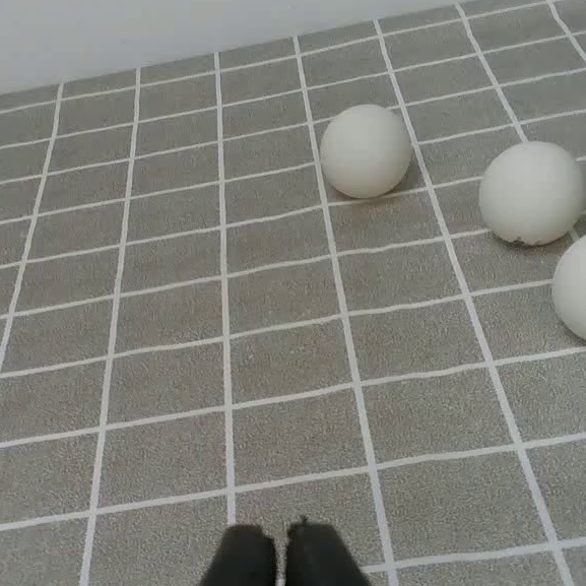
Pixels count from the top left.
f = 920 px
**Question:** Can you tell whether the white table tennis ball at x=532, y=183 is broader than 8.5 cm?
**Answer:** no

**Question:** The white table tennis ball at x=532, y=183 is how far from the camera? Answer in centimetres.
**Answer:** 35.0

